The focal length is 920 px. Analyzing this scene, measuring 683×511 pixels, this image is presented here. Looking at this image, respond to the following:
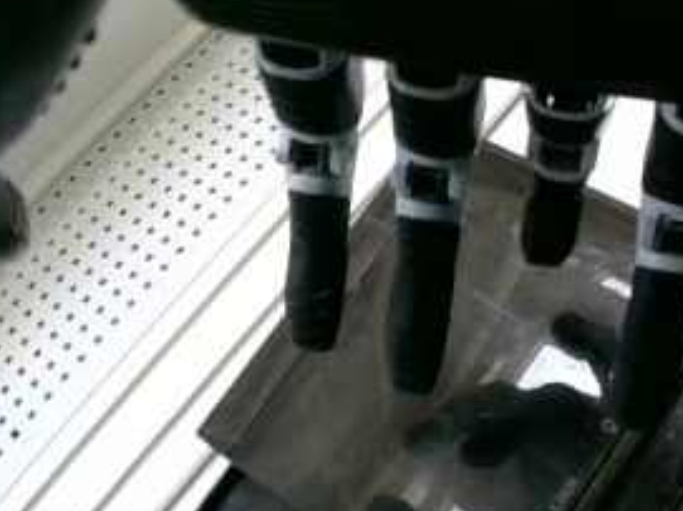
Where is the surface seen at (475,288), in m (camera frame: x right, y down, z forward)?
(0.030, 0.007, 0.209)

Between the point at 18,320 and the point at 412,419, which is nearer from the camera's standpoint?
the point at 412,419

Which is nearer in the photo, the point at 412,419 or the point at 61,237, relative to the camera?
the point at 412,419

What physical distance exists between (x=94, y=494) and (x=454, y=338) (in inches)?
23.07

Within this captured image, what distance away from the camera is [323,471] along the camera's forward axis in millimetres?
201

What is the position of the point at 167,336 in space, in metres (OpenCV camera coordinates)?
(-0.152, 0.069, 0.798)

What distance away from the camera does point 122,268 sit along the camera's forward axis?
0.863m

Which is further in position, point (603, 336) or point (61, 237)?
point (61, 237)

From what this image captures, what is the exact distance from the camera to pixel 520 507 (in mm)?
181

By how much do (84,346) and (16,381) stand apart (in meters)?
0.073

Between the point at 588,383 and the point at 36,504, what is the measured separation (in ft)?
2.103

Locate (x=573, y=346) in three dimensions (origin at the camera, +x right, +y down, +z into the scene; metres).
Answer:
(0.049, 0.019, 0.192)

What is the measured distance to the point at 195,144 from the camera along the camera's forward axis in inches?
36.89

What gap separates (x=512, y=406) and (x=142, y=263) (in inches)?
27.81

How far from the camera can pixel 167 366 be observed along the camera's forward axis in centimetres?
77.8

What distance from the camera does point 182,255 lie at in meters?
0.853

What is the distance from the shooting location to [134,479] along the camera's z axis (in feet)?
2.352

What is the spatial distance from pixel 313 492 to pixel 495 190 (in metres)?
0.083

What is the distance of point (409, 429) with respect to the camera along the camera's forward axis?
198 millimetres

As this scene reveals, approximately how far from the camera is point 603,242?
0.202 m

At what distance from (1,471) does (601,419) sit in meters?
0.681
